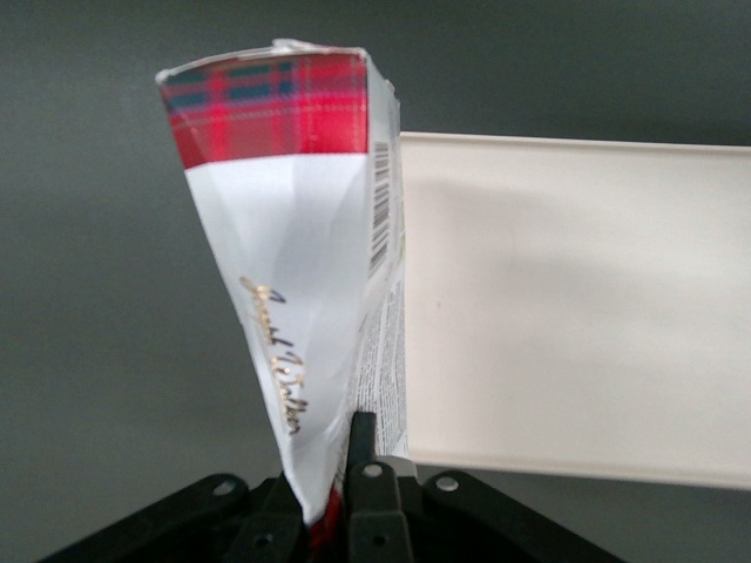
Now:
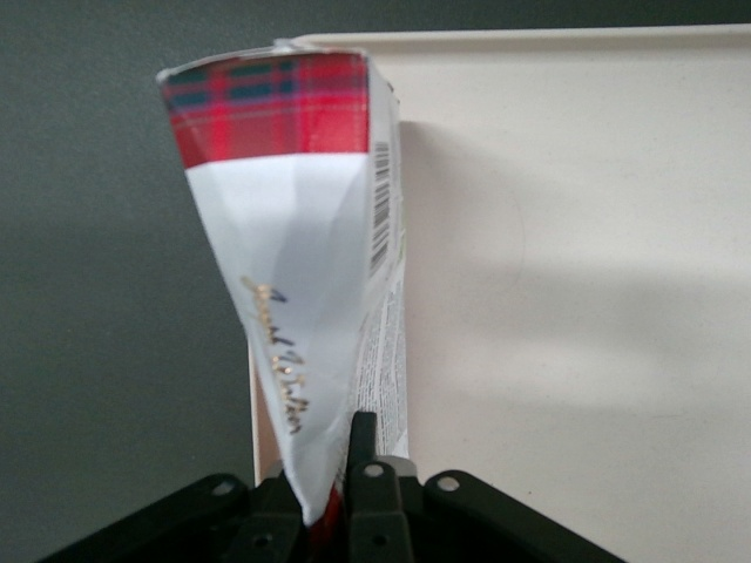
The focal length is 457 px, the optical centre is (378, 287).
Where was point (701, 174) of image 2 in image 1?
[609, 216]
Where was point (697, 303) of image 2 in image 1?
[605, 287]
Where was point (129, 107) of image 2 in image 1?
hidden
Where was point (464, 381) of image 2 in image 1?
[471, 329]
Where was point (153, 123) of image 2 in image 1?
hidden
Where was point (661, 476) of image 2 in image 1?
[582, 387]
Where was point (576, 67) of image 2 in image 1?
[543, 154]
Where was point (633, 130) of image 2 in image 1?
[573, 190]
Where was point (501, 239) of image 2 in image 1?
[497, 248]
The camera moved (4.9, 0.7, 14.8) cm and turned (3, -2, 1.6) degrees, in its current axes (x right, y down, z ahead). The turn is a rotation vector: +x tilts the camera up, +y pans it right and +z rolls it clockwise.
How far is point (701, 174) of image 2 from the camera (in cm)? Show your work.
Match in image 1: (609, 216)
Lens distortion: small
Corrected for the turn = (609, 216) rotated by (-3, 2, -1.6) degrees = (626, 233)
Parallax in x = 626 - 701 = -75 px
Pixels from centre = 626 - 378 = 248 px
Depth = (focal length * move right - pixels from centre * move ahead) / parallax = (457 * 4.9 - 248 * 14.8) / (-75) = (2239.3 - 3670.4) / (-75) = -1431.1 / (-75) = 19.1 cm
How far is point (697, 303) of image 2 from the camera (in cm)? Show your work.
Match in image 1: (605, 287)
Lens distortion: small
Corrected for the turn = (605, 287) rotated by (-3, 2, -1.6) degrees = (626, 304)
Parallax in x = 626 - 697 = -71 px
Pixels from centre = 626 - 378 = 248 px
Depth = (focal length * move right - pixels from centre * move ahead) / parallax = (457 * 4.9 - 248 * 14.8) / (-71) = (2239.3 - 3670.4) / (-71) = -1431.1 / (-71) = 20.2 cm
